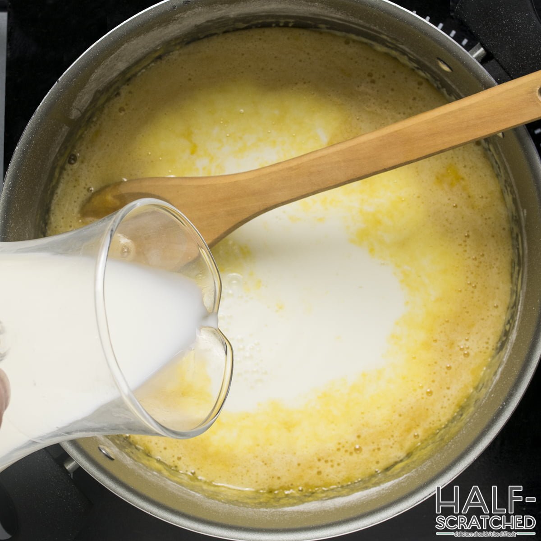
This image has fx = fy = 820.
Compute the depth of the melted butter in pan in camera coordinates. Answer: 35.8 cm.
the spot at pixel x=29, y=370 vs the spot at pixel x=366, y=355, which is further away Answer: The spot at pixel x=366, y=355 is more distant.
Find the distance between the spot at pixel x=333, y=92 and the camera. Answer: It's 35.9 cm away.
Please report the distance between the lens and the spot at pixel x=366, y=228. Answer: The camera is 35.7 cm from the spot at pixel x=366, y=228.
